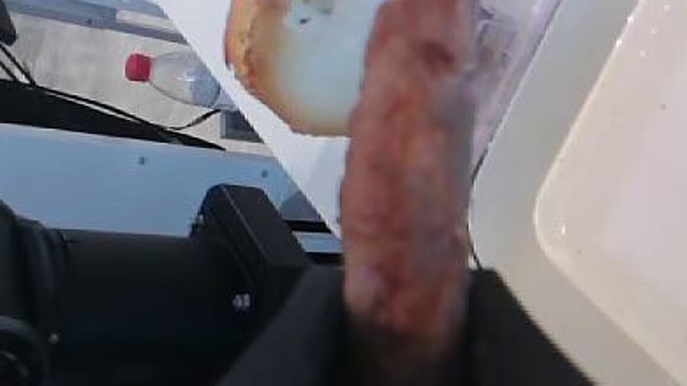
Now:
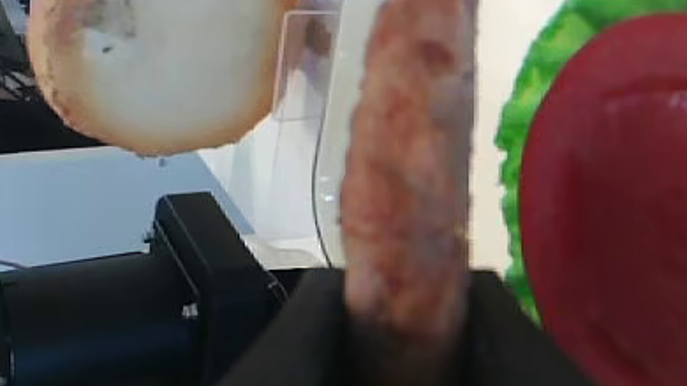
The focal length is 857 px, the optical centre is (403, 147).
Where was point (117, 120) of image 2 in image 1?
[289, 91]
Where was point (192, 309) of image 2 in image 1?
[245, 299]
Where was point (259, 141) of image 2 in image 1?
hidden
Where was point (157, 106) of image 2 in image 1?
[327, 86]
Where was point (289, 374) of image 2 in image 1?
on the gripper
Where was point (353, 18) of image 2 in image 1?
[554, 38]
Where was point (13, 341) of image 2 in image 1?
[68, 297]
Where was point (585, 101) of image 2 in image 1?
out of view
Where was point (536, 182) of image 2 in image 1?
out of view
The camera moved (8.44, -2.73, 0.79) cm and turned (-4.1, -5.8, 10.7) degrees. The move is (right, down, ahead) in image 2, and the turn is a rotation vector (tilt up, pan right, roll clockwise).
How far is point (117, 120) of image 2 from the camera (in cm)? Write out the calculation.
In image 1: (289, 91)
Lens distortion: small
Without the rotation = (289, 91) rotated by (4.1, 5.8, -10.7) degrees = (361, 44)
Parallax in x = 361 - 117 = 244 px
Pixels from centre = 361 - 403 = -42 px
Depth = (focal length * move right - pixels from centre * move ahead) / parallax = (857 * 8.44 - (-42) * 0.79) / 244 = (7233.08 - (-33.18)) / 244 = 7266.26 / 244 = 29.8 cm
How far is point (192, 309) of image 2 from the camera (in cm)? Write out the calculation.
In image 1: (245, 299)
Lens distortion: small
Without the rotation = (245, 299) rotated by (4.1, 5.8, -10.7) degrees = (359, 253)
Parallax in x = 359 - 192 = 167 px
Pixels from centre = 359 - 403 = -44 px
Depth = (focal length * move right - pixels from centre * move ahead) / parallax = (857 * 8.44 - (-44) * 0.79) / 167 = (7233.08 - (-34.76)) / 167 = 7267.84 / 167 = 43.5 cm
